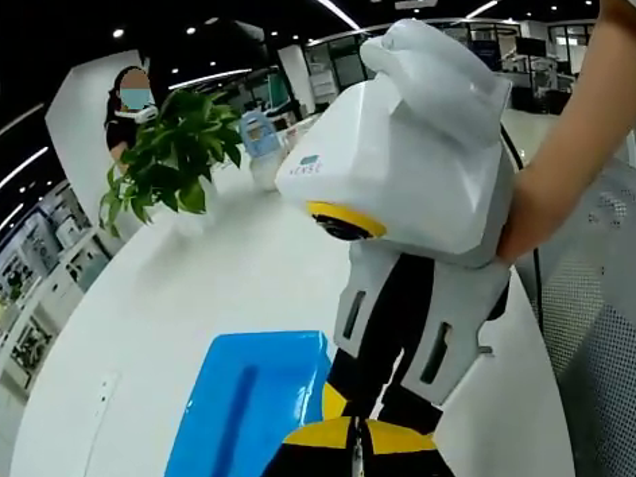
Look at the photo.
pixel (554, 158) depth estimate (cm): 11.3
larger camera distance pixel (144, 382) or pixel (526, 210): pixel (144, 382)
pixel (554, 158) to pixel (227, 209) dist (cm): 71.7
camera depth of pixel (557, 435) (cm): 11.4
